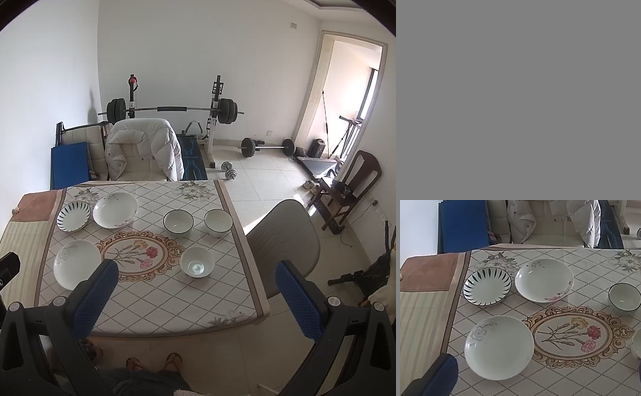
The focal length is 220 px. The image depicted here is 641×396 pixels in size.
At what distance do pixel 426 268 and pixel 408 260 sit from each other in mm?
134

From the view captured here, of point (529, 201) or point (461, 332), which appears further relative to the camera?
point (529, 201)

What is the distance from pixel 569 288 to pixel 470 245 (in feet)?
2.567

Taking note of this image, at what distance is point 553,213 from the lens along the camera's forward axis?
1.274 m

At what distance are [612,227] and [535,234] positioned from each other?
0.871 metres

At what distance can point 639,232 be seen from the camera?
188.1cm

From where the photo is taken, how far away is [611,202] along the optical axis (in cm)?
214.0

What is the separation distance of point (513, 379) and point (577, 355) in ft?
0.589

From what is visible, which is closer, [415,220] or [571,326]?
[571,326]

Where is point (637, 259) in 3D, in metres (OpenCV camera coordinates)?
(0.453, -0.147, 0.764)

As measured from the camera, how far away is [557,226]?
1.345 meters

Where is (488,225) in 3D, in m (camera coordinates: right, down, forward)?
(-0.219, -0.474, 1.397)

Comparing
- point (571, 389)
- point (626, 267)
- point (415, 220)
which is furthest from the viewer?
point (415, 220)

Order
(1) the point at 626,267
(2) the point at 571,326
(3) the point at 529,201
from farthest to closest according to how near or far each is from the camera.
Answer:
1. (3) the point at 529,201
2. (1) the point at 626,267
3. (2) the point at 571,326

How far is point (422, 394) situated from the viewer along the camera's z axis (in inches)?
3.44

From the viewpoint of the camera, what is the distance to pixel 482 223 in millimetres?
1270

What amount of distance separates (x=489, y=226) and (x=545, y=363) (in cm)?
110.7

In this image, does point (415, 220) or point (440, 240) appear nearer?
point (415, 220)

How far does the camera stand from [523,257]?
32.72 inches

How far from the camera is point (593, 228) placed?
4.108 feet

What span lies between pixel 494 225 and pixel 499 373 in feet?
3.589

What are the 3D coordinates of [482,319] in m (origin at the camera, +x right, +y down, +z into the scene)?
(-0.120, 0.067, 0.677)

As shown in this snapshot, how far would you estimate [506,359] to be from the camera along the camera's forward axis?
585 mm
